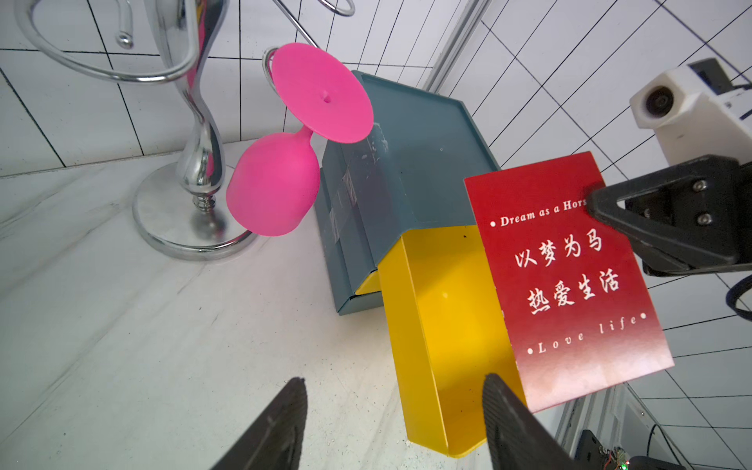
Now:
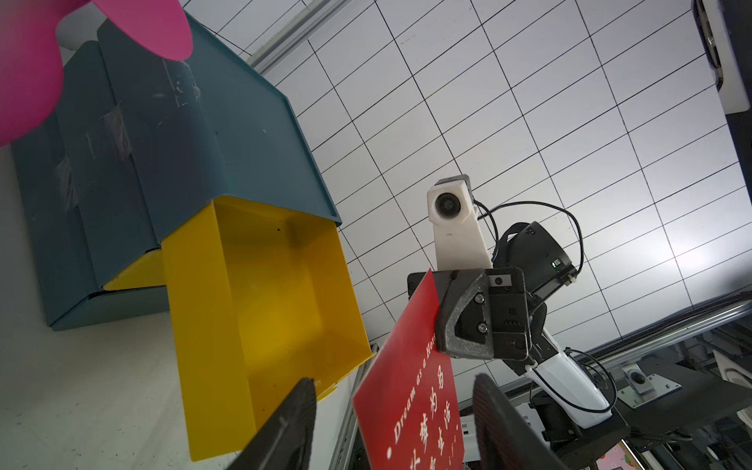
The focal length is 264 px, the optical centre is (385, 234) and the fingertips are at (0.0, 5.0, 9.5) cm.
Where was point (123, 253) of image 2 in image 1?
[360, 272]
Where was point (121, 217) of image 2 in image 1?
[357, 247]
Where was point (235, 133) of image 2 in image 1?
[416, 165]
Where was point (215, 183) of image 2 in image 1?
[402, 220]
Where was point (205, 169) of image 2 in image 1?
[394, 210]
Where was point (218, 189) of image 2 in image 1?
[404, 225]
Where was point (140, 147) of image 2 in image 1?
[360, 196]
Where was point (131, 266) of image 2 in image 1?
[365, 281]
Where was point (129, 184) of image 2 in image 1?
[358, 223]
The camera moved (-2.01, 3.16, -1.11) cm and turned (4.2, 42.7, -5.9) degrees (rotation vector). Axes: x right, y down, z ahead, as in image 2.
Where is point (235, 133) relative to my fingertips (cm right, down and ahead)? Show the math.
Match in image 1: (416, 165)
Lens distortion: small
Corrected for the turn = (416, 165) rotated by (-4.2, -42.7, 5.9) degrees = (204, 166)
Parallax in y = 166 − 133 = 33 px
Pixels from centre = 166 − 234 = -68 px
Depth = (focal length × move down − pixels from centre × move ahead) ÷ parallax = (264 × 3.16 − (-68) × (-1.11)) ÷ 33 = (834.24 − 75.48) ÷ 33 = 758.76 ÷ 33 = 23.0 cm
Right of the camera ≈ -13.1 cm
Down from the camera ≈ -8.3 cm
From the fingertips = (right, down, depth) − fingertips = (-13.1, -8.3, 23.0) − (0.0, 5.0, 9.5) = (-13.1, -13.3, 13.5) cm
Would closing now pinch that exact spot? no
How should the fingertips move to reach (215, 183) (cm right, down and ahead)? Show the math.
Match in image 1: (402, 220)
Lens distortion: small
Corrected for the turn = (402, 220) rotated by (-4.2, -42.7, 5.9) degrees = (172, 229)
Parallax in y = 229 − 183 = 46 px
Pixels from centre = 229 − 234 = -5 px
Depth = (focal length × move down − pixels from centre × move ahead) ÷ parallax = (264 × 3.16 − (-5) × (-1.11)) ÷ 46 = (834.24 − 5.55) ÷ 46 = 828.69 ÷ 46 = 18.0 cm
Right of the camera ≈ -11.7 cm
Down from the camera ≈ -3.3 cm
From the fingertips = (right, down, depth) − fingertips = (-11.7, -3.3, 18.0) − (0.0, 5.0, 9.5) = (-11.7, -8.3, 8.5) cm
Would closing now pinch that exact spot? no
